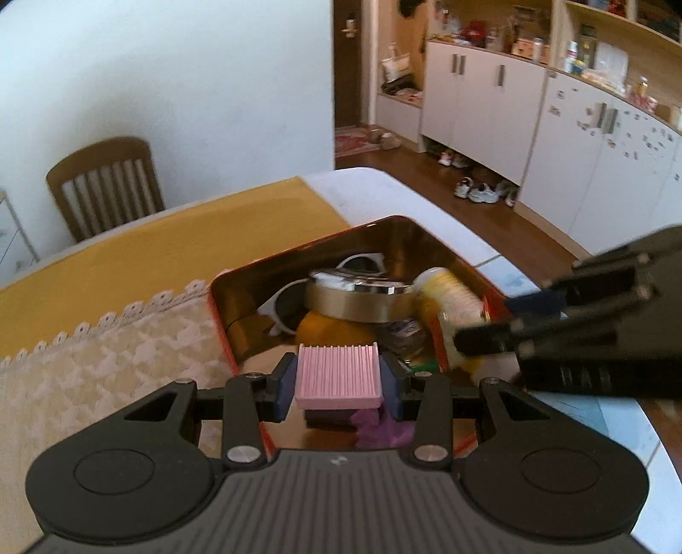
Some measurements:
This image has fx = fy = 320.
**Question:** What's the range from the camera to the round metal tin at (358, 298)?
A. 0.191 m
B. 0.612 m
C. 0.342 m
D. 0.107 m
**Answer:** A

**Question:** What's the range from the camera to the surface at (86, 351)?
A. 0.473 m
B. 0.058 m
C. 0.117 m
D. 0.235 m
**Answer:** D

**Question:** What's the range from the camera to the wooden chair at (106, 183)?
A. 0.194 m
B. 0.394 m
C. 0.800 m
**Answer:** C

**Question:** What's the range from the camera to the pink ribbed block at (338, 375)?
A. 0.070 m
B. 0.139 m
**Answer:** B

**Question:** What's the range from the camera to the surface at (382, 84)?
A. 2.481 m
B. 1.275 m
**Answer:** A

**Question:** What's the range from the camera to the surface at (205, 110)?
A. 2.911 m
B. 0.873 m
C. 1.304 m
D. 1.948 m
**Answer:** B

